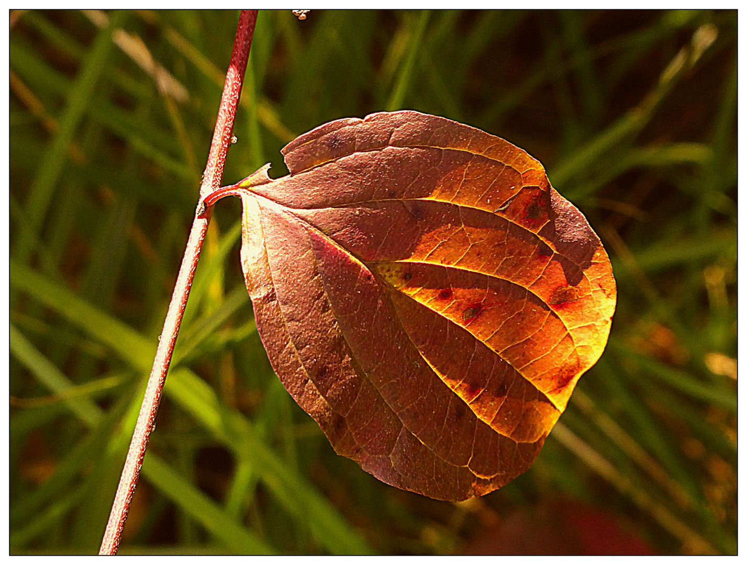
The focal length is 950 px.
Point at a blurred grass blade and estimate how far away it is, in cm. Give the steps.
Position in the image: (202, 411)
Endpoints: (13, 262), (369, 552)
Span in pixels = sqrt((369 - 13)^2 + (552 - 262)^2) = 459 px
True span ≈ 8.7 cm
Distance from the camera = focal length * true span / span in pixels = 950 * 8.7 / 459 = 18.0 cm
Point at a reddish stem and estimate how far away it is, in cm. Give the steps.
Position in the image: (181, 286)
Endpoints: (110, 554), (255, 10)
Span in pixels = sqrt((255 - 110)^2 + (554 - 10)^2) = 563 px
True span ≈ 6.2 cm
Distance from the camera = focal length * true span / span in pixels = 950 * 6.2 / 563 = 10.5 cm
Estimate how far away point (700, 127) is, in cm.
24.7
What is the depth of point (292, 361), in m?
0.107
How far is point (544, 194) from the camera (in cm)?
10.8
